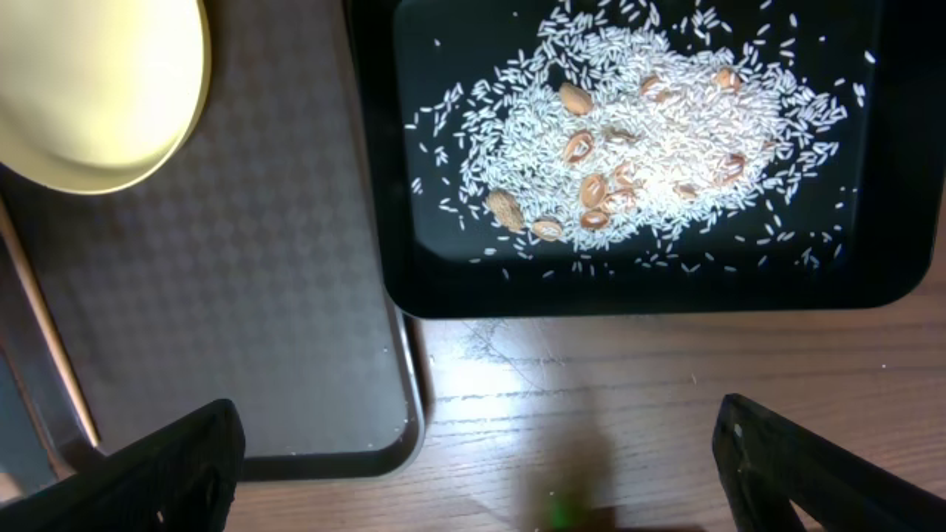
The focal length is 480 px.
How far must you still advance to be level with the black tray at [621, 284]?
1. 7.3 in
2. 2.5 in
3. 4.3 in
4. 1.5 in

1

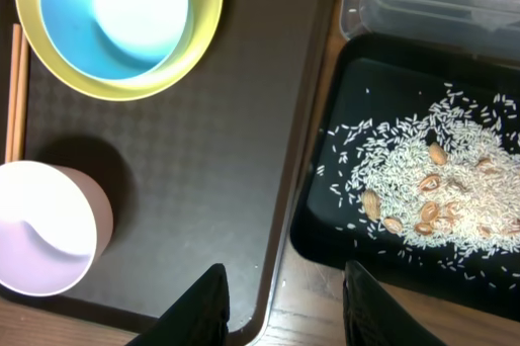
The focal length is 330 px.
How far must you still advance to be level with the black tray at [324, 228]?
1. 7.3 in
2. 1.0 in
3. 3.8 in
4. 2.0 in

1

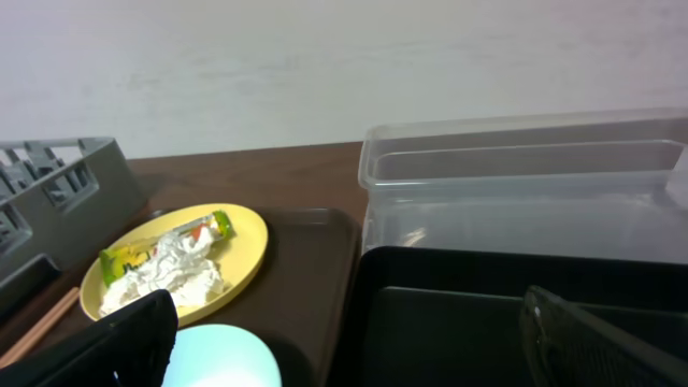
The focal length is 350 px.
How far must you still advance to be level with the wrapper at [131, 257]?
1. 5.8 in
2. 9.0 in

2

